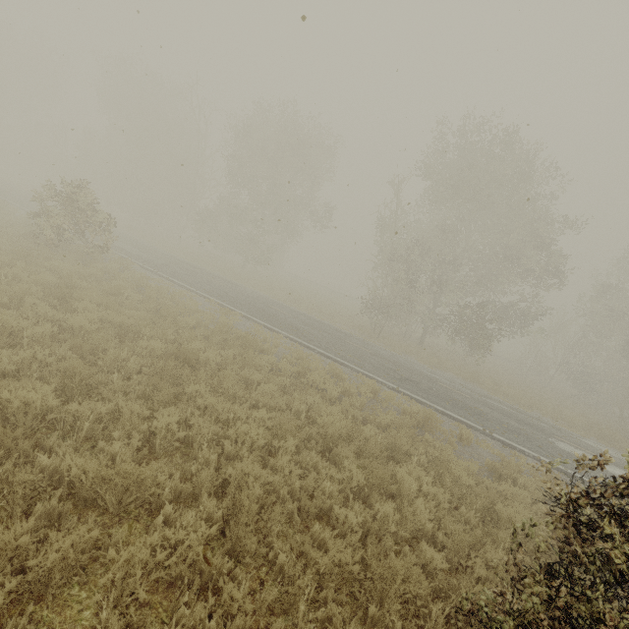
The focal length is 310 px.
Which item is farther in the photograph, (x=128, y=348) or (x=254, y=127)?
(x=254, y=127)

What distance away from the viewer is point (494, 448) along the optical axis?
1020cm

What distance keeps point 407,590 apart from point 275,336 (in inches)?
397

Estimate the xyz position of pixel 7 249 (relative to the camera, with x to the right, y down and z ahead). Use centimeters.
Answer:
(-1101, -234, 1127)

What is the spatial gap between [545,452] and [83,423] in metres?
13.6

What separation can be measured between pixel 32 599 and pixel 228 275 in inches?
976

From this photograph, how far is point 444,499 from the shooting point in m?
5.99

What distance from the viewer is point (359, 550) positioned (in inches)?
162

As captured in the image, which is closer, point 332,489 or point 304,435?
point 332,489

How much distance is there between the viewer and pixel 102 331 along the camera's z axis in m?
7.56

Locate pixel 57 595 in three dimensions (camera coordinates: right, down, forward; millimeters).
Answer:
(-2393, 2612, 2928)

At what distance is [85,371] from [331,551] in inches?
194

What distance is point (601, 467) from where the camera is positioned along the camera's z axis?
3000 mm

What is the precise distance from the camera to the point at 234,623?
3.04m

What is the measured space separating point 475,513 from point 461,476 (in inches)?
30.9

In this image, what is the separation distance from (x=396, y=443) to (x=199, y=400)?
15.6ft

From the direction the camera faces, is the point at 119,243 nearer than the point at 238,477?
No

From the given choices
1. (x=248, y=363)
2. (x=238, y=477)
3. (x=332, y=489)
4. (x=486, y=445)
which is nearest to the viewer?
(x=238, y=477)

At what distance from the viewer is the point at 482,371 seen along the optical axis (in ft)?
82.4

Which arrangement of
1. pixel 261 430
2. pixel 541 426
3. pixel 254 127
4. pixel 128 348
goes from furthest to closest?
1. pixel 254 127
2. pixel 541 426
3. pixel 128 348
4. pixel 261 430

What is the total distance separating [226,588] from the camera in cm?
312

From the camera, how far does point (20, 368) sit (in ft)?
17.9
